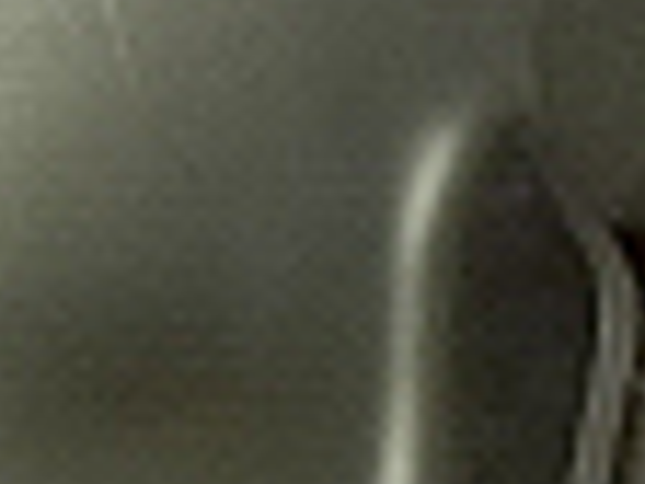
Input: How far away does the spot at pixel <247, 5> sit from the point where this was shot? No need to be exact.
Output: About 0.26 m.
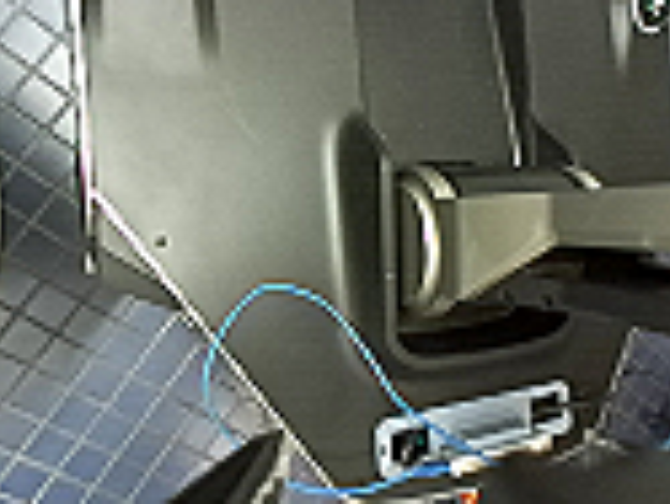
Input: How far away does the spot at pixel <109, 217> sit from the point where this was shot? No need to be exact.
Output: About 0.36 m.
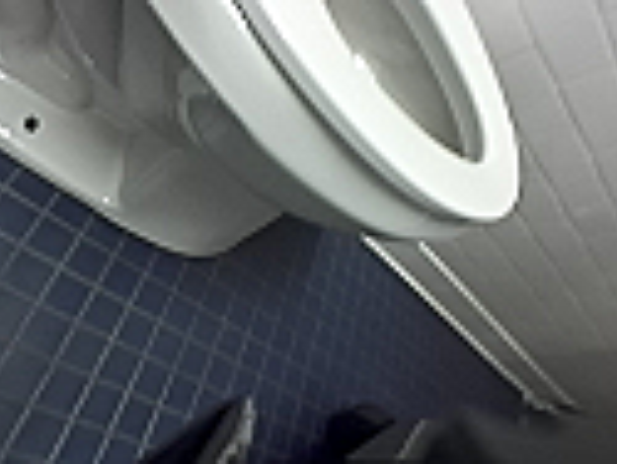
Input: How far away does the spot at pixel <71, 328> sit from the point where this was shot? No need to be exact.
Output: About 0.54 m.
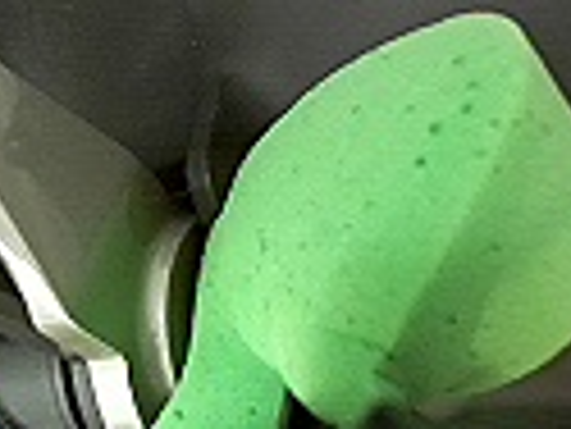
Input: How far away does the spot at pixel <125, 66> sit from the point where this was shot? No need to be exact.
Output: About 0.26 m.
